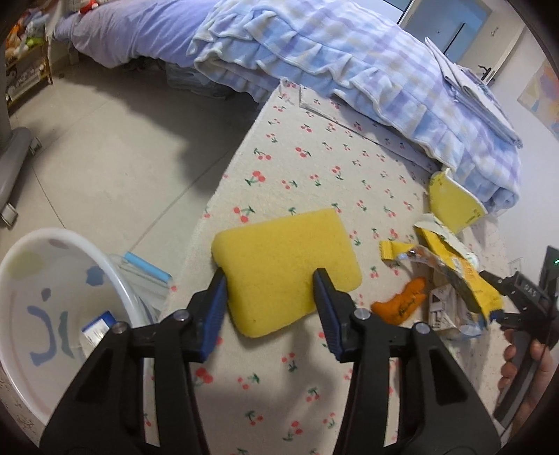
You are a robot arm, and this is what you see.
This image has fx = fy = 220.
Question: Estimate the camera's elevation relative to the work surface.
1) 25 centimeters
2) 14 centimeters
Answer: 2) 14 centimeters

